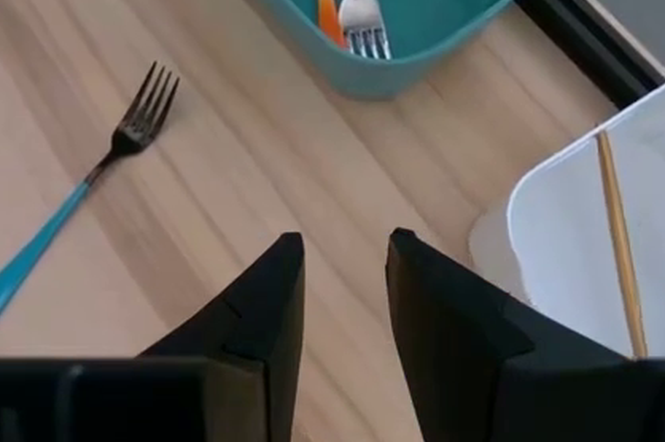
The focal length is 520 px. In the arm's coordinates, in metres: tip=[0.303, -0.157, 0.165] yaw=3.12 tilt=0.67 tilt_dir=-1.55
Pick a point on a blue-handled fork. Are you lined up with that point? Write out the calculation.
Blue-handled fork: at (59, 231)
Where the gripper would land, going straight down: (332, 293)
Error right in the picture ≈ -0.149 m
Error up in the picture ≈ 0.032 m
Picture right, in the arm's axes = (cos(yaw), sin(yaw)) = (cos(3.12), sin(3.12)) = (-1.000, 0.022)
Picture up, in the arm's axes = (-sin(yaw), cos(yaw)) = (-0.022, -1.000)
Move = error right × picture right + error up × picture up = -0.149 × (-1.000, 0.022) + 0.032 × (-0.022, -1.000) = (0.148, -0.035) m
Goal = tip + move = (0.303, -0.157) + (0.148, -0.035) = (0.451, -0.192) m
Length of the move = √(0.148² + (-0.035)²) = 0.152 m
Lined up (within 0.02 m)? 0.152 ≥ 0.02, so no
